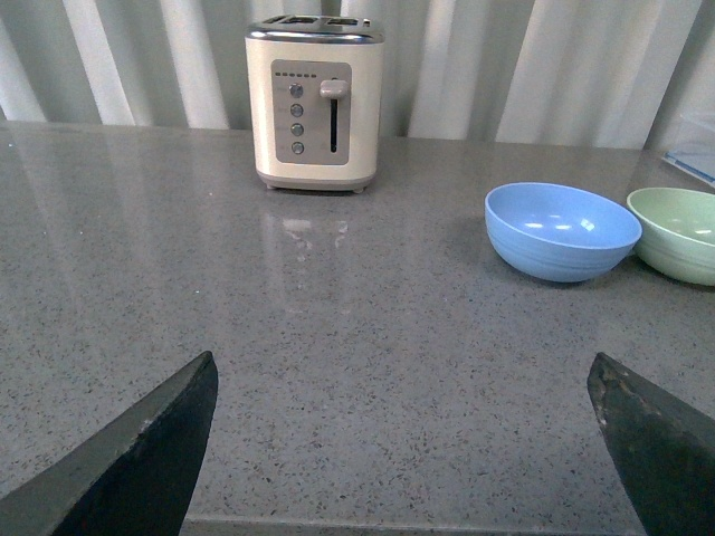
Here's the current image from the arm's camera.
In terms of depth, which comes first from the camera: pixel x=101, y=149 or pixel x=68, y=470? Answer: The nearer one is pixel x=68, y=470.
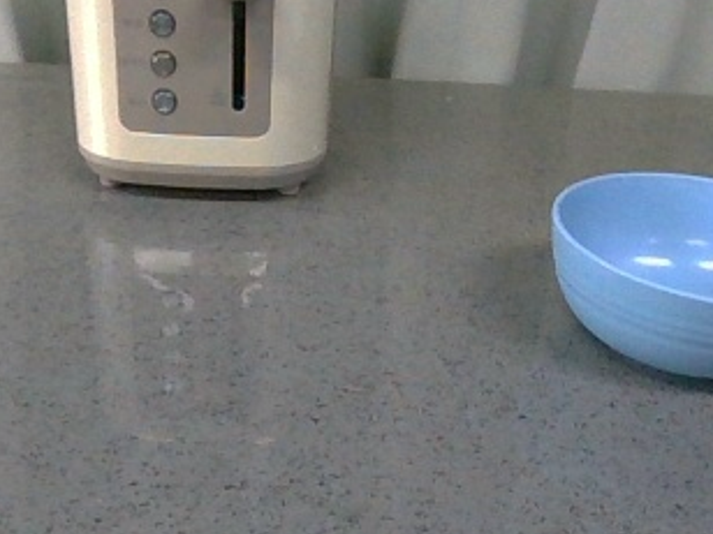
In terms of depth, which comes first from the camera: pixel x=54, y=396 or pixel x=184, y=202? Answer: The nearer one is pixel x=54, y=396.
